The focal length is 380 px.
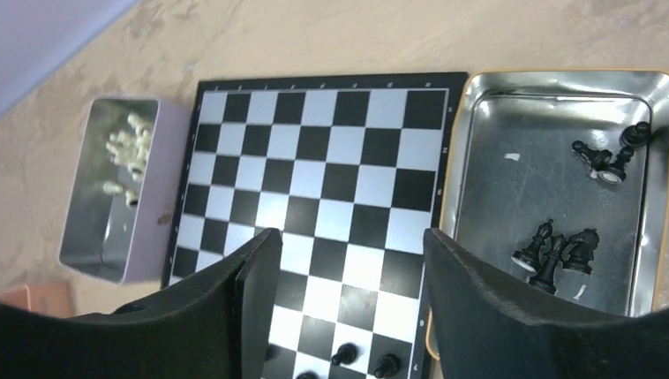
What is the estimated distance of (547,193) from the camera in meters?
0.26

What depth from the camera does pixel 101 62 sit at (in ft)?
1.74

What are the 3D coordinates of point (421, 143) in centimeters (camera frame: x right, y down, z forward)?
(6.7, -3.5, 29.2)

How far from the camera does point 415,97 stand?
11.77 inches

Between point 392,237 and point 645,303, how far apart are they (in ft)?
0.54

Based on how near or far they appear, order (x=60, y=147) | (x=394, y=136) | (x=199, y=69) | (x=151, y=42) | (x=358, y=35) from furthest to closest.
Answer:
(x=60, y=147) → (x=151, y=42) → (x=199, y=69) → (x=358, y=35) → (x=394, y=136)

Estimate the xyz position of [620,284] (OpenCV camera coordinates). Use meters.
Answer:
(0.181, 0.061, 0.230)

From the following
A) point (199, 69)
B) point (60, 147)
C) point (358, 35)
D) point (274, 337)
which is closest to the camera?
point (274, 337)

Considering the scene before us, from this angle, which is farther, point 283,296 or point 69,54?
point 69,54

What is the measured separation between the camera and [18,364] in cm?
3.8

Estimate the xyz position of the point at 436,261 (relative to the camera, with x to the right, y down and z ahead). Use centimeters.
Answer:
(3.2, 2.3, 11.9)

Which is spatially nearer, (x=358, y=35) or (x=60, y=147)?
(x=358, y=35)

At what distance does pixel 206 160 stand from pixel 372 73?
189 millimetres

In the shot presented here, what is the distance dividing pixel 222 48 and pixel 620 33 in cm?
36.7

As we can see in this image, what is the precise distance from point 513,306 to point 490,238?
0.22 metres

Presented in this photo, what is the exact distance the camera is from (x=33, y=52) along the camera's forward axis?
0.58m

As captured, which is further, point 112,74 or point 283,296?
point 112,74

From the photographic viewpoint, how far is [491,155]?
279 millimetres

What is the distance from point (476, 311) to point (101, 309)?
497 mm

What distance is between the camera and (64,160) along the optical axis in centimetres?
53.5

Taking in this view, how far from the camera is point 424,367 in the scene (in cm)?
26.7

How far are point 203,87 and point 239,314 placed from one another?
1.197 ft

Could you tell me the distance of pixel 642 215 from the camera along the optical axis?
22.9cm
